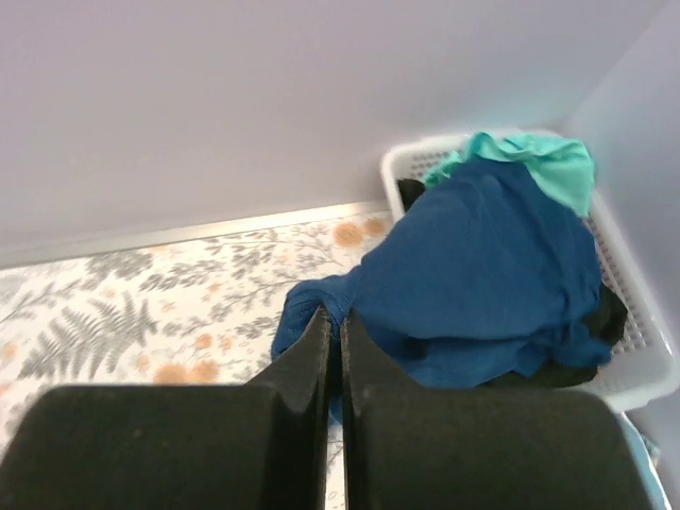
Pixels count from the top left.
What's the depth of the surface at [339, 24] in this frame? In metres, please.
About 0.360 metres.
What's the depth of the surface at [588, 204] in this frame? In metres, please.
About 0.522 metres.
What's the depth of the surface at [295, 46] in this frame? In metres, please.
About 0.370 metres.
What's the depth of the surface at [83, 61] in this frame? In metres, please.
About 0.338 metres.
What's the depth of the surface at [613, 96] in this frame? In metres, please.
About 0.481 metres.
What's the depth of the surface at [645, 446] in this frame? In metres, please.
About 0.498 metres.
